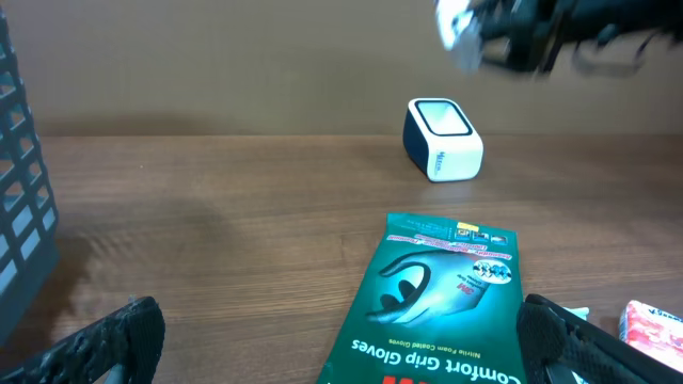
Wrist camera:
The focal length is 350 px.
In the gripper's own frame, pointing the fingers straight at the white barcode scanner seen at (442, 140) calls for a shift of 5 in right and 3 in down.
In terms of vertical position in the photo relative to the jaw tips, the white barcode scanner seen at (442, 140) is further up.
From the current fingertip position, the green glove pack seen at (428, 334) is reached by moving 3 in right, 5 in down and 4 in forward.
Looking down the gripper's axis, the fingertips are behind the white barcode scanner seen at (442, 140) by 15 in.
